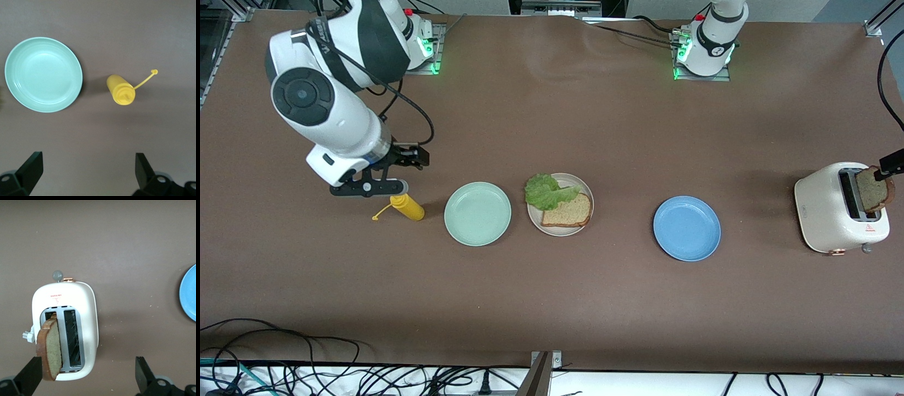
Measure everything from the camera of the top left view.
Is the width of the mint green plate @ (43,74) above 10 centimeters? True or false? true
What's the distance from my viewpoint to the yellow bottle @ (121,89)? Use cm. ~32 centimeters
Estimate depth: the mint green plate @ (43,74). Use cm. ~43 centimeters
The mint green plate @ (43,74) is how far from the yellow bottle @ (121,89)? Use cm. ~24 centimeters
